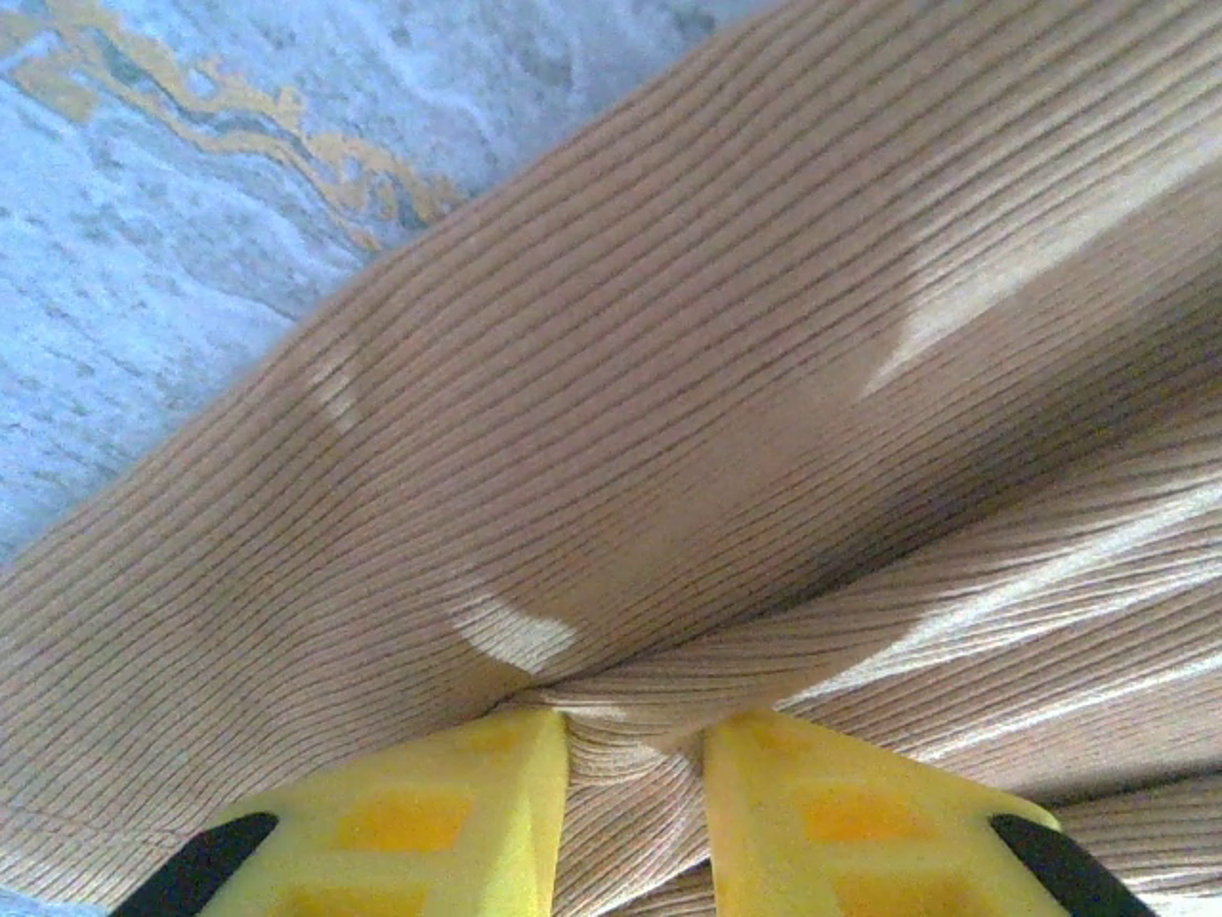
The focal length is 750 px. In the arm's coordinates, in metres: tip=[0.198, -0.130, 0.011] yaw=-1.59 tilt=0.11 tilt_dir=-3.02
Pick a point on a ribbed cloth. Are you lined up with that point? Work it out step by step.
Ribbed cloth: at (669, 383)
Going straight down, the gripper lands at: (630, 741)
Gap right in the image: about 0.003 m
Gap up in the image: about 0.050 m
Image right, in the arm's axes = (cos(yaw), sin(yaw)) = (cos(-1.59), sin(-1.59)) = (-0.019, -1.000)
Image up, in the arm's axes = (-sin(yaw), cos(yaw)) = (1.000, -0.019)
Move = gap right * image right + gap up * image up = 0.003 * (-0.019, -1.000) + 0.050 * (1.000, -0.019) = (0.050, -0.004) m
New position = tip + move = (0.198, -0.130) + (0.050, -0.004) = (0.248, -0.134) m
Distance to move = sqrt(0.050^2 + (-0.004)^2) = 0.050 m
Lined up (within 0.02 m)? 0.050 >= 0.02, so no
